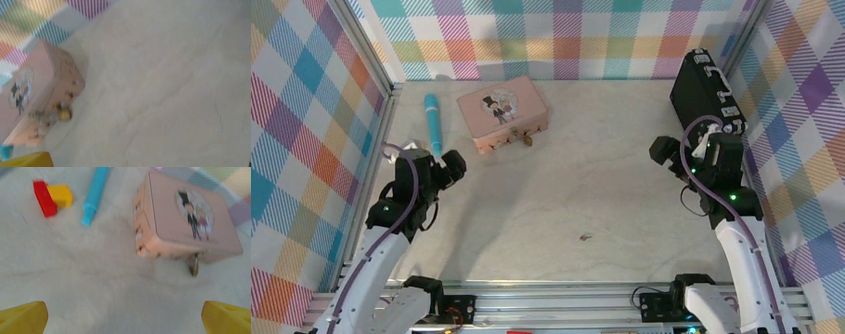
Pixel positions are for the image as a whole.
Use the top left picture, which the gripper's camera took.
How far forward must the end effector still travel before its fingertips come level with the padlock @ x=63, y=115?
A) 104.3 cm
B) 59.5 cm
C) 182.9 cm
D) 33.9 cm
D

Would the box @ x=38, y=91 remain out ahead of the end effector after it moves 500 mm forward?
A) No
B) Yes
A

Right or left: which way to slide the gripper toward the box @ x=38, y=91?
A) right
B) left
B

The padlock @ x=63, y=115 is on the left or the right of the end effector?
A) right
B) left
B

